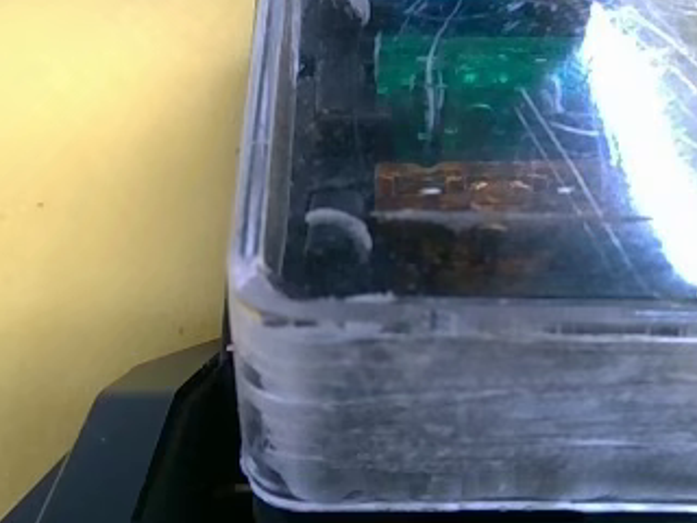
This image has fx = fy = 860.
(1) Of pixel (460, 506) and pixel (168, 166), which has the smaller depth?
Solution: Pixel (460, 506)
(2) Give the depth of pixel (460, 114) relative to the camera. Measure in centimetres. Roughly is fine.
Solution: 7 cm
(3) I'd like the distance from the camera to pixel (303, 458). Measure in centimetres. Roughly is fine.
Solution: 6 cm
